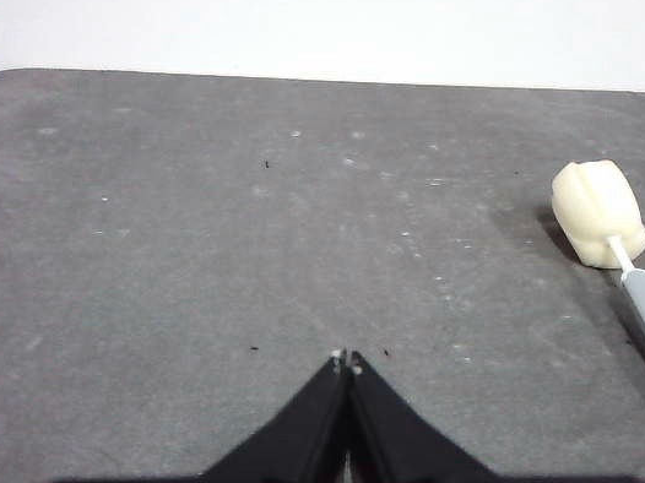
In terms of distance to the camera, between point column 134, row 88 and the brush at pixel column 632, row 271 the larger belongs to point column 134, row 88.
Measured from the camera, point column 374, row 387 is 10.9 cm away.
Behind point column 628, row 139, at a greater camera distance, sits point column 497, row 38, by 10.6 cm.
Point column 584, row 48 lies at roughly 73.7 cm from the camera.
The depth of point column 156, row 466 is 24.0 cm.
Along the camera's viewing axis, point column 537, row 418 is 26.9 cm out.
